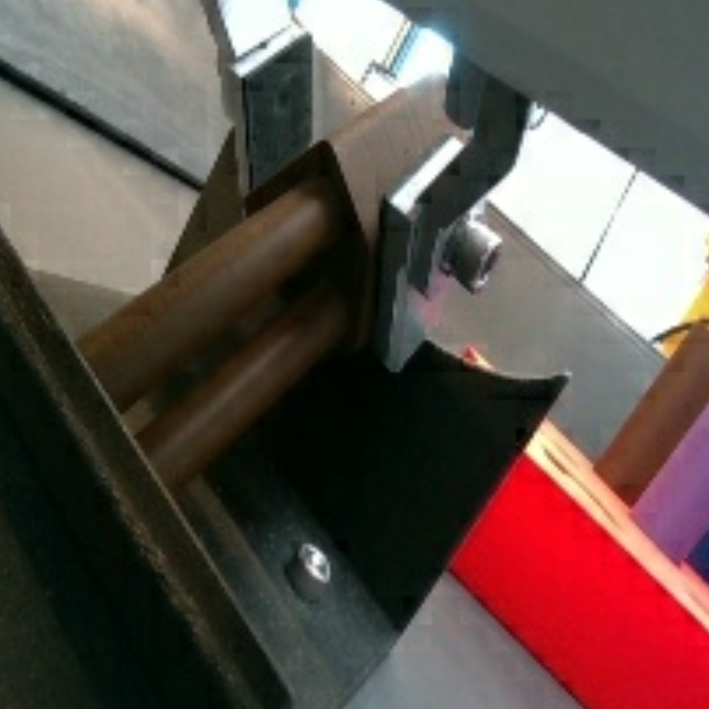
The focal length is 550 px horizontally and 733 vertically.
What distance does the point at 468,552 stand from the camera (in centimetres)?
22.9

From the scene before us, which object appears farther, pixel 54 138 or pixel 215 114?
pixel 215 114

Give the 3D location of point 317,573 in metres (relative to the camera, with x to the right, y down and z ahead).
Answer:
(-0.009, 0.040, 0.130)

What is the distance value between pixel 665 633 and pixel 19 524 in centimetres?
23.1

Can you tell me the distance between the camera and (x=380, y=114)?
12.1cm

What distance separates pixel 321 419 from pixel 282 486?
0.019 metres

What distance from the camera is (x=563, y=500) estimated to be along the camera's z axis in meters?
0.222

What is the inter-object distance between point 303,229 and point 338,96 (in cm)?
59.2

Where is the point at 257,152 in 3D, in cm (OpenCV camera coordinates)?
(-2.5, -3.9, 14.0)

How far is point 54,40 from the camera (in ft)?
0.985

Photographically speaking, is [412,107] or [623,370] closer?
[412,107]

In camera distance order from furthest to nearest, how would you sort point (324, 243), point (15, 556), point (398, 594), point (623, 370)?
point (623, 370)
point (398, 594)
point (324, 243)
point (15, 556)

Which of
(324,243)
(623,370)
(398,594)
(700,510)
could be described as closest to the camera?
(324,243)

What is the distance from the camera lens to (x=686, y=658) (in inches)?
8.76

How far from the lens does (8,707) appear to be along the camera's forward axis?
0.073 m

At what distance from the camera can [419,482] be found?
150 mm

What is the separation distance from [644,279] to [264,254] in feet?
7.013

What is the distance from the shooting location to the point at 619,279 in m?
1.994

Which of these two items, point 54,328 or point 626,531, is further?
point 626,531

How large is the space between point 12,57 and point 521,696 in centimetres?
32.6

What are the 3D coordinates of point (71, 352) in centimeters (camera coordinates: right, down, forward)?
(-3.8, 0.0, 7.0)

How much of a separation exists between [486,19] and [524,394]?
0.083m

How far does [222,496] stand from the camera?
0.135 meters
